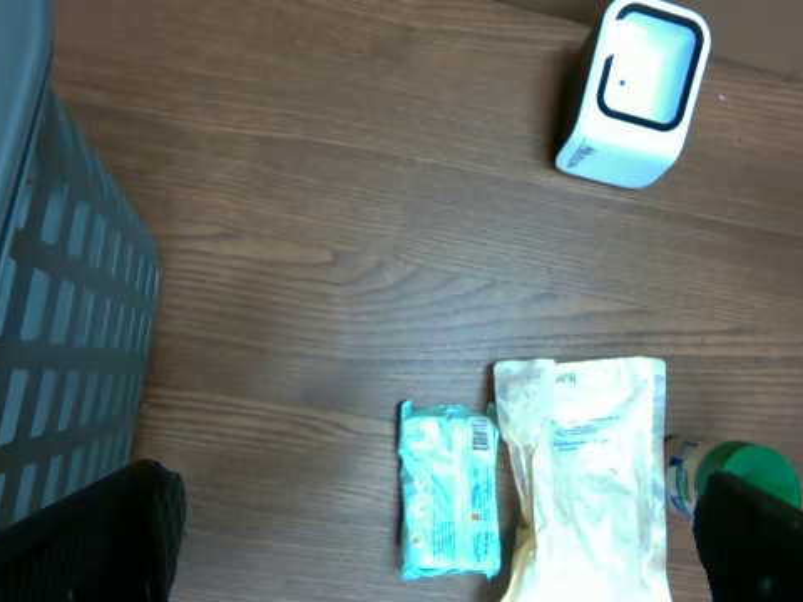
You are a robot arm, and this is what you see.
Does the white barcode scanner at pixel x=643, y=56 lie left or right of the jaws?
right
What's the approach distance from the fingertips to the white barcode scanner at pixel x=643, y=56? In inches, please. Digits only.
15
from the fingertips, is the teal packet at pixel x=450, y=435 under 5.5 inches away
No.
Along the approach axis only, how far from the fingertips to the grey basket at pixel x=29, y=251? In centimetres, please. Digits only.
10
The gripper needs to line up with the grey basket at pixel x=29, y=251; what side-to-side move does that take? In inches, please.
5 to the left
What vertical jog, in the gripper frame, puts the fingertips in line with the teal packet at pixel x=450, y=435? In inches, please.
8 down
